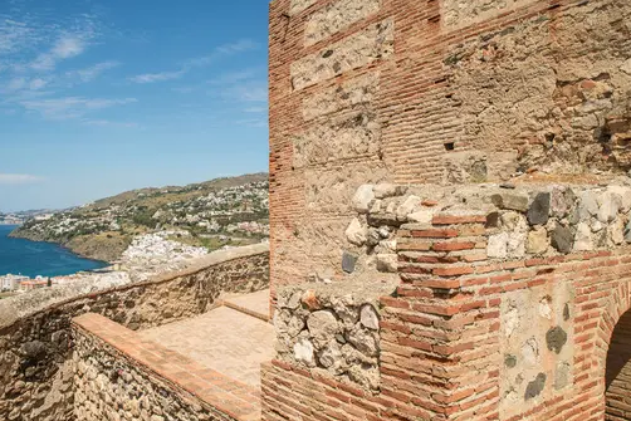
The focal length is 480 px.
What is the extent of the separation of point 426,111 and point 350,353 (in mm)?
4016

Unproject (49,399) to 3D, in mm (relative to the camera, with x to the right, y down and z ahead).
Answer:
(-4019, 2851, 7016)

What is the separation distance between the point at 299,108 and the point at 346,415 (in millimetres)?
6004

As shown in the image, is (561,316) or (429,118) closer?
(561,316)

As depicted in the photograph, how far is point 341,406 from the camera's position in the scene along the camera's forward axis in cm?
307

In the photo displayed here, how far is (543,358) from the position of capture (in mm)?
3064

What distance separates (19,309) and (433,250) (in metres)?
6.52

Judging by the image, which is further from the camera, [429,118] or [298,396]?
[429,118]

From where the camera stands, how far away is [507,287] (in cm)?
280

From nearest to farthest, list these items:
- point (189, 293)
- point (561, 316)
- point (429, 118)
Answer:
1. point (561, 316)
2. point (429, 118)
3. point (189, 293)

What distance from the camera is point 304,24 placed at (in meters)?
8.09

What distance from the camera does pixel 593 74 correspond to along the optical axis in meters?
4.82

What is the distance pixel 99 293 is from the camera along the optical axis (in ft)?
26.0

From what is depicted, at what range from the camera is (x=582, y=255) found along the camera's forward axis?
3.34 m

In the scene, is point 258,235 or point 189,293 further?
point 258,235

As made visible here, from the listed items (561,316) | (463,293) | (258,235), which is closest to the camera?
(463,293)

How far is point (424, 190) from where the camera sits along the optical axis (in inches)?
145

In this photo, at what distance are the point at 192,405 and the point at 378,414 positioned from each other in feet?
8.12

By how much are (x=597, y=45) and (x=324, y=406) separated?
4.27 m

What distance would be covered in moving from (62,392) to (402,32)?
7.35 metres

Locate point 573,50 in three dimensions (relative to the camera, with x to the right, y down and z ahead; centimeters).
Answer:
(261, -162, 495)

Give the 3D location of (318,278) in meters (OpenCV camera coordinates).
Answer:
(0.04, 1.00, 7.07)

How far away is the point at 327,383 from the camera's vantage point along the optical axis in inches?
125
